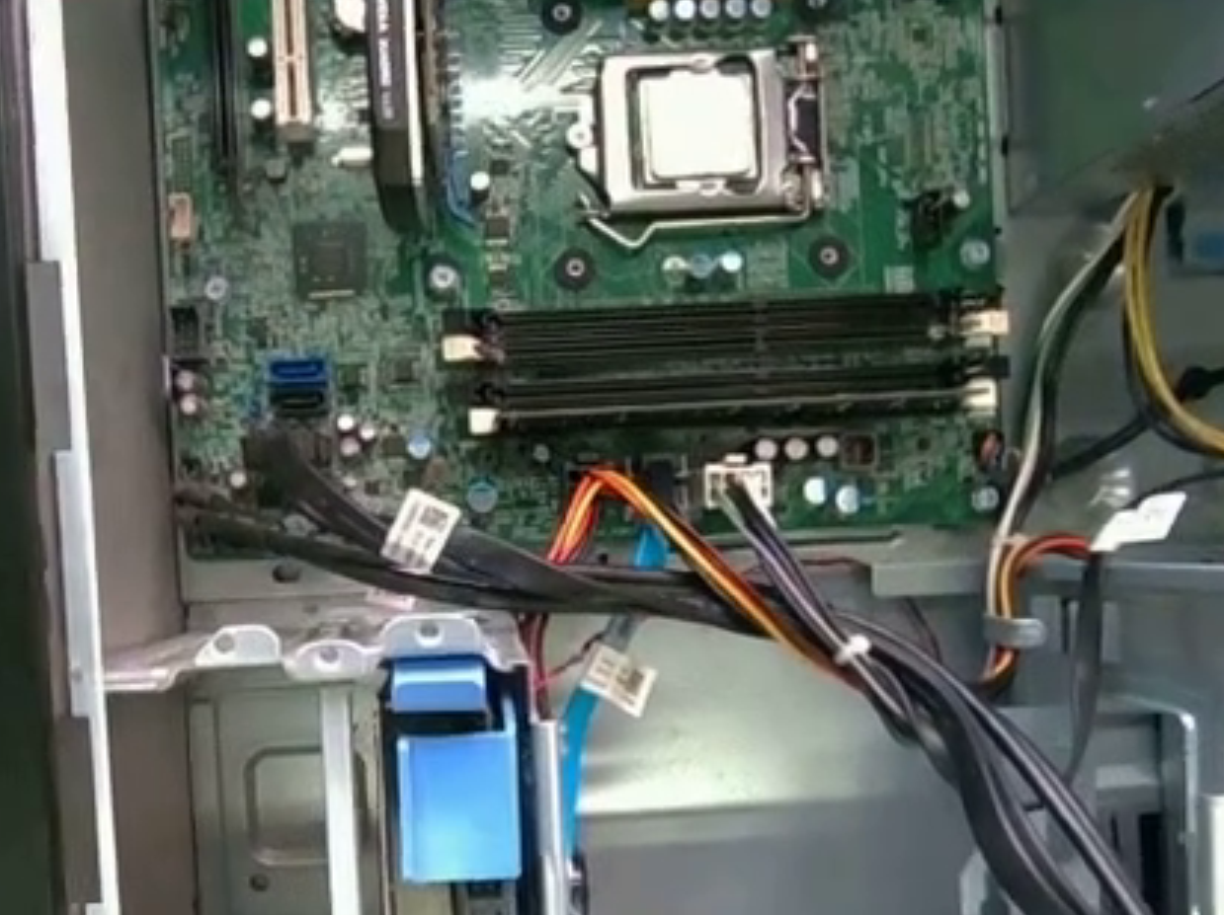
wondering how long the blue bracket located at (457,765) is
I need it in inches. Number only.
1.6
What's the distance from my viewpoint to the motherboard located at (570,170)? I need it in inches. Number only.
13.4
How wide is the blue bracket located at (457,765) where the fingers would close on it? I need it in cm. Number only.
2.1
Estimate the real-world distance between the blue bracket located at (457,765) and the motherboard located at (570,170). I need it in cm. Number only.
20.6
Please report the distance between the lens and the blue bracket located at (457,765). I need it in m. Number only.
0.207
